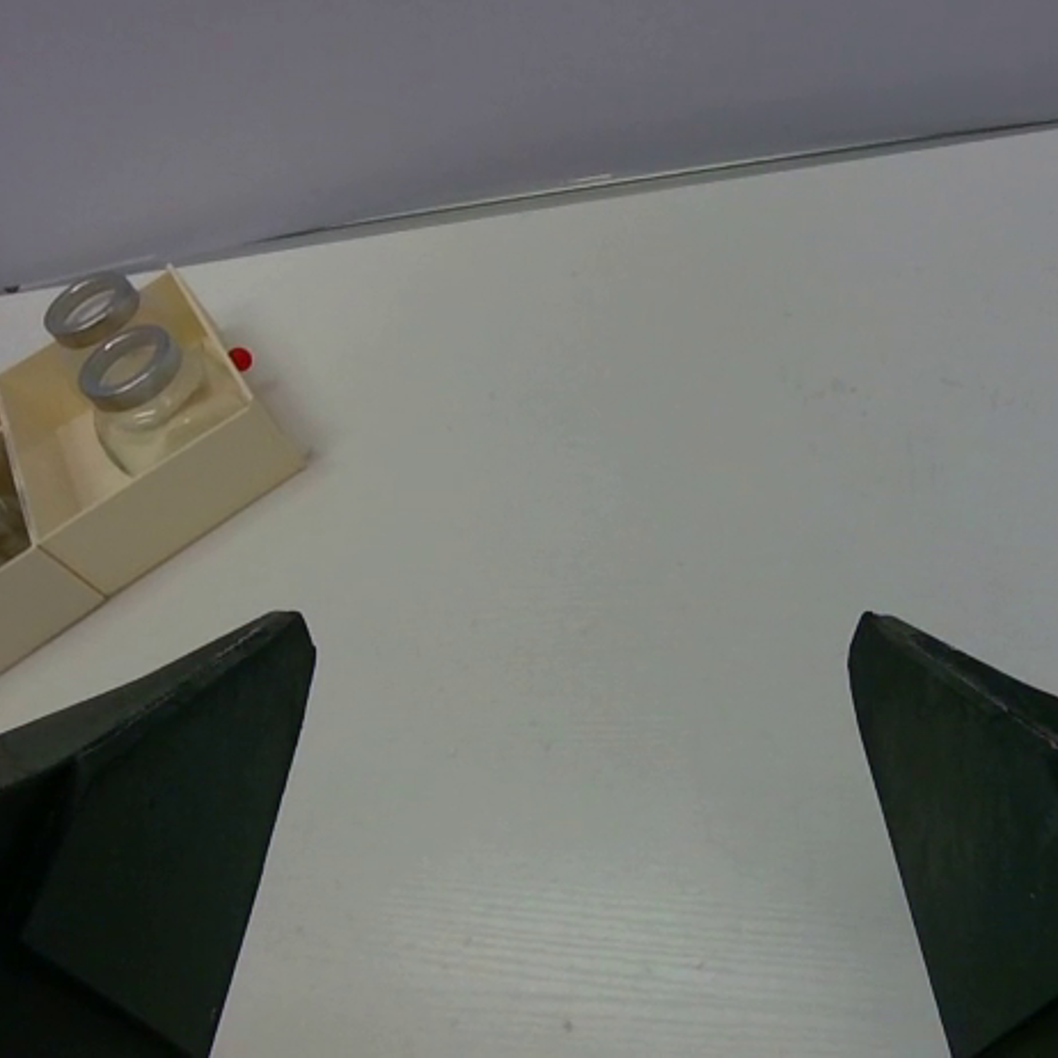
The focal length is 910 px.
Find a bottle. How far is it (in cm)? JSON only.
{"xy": [156, 395], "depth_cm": 59.7}
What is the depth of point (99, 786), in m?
0.087
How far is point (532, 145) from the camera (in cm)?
77.6
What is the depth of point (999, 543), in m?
0.471
